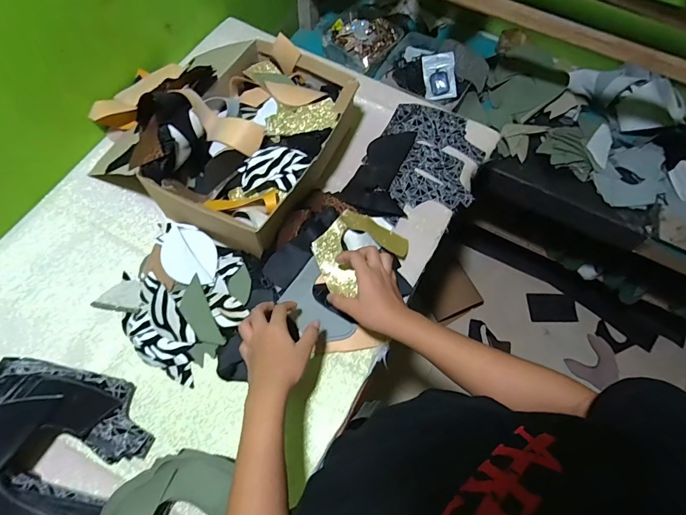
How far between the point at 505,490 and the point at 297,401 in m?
0.380

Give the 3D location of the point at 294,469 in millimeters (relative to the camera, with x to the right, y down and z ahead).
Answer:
(-62, 271, 492)

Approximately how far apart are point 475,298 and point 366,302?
0.973 meters

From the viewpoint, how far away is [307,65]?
63.8 cm

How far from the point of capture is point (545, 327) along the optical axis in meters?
1.326

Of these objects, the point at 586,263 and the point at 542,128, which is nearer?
the point at 542,128

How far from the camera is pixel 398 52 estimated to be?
91.5 centimetres

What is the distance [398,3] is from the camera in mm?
1035

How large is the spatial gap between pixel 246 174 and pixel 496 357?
1.406 ft

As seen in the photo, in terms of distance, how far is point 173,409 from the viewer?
515 mm

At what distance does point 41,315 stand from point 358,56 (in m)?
0.792

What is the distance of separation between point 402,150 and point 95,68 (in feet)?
1.716

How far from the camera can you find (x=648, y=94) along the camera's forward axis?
32.81 inches

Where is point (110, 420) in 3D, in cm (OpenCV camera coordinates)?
(-29.6, 20.7, 48.6)

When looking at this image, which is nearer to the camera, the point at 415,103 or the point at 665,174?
the point at 415,103

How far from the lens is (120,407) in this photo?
49.8 centimetres

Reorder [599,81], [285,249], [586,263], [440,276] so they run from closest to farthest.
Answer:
1. [285,249]
2. [599,81]
3. [586,263]
4. [440,276]

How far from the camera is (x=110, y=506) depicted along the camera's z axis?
40.7 centimetres

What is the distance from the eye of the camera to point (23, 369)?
0.455 meters

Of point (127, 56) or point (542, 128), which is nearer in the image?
point (127, 56)

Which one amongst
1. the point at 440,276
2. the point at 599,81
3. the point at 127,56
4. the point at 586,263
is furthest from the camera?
the point at 440,276

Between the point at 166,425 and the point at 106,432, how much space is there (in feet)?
0.227

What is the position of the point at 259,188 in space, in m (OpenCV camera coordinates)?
(-0.130, -0.106, 0.594)
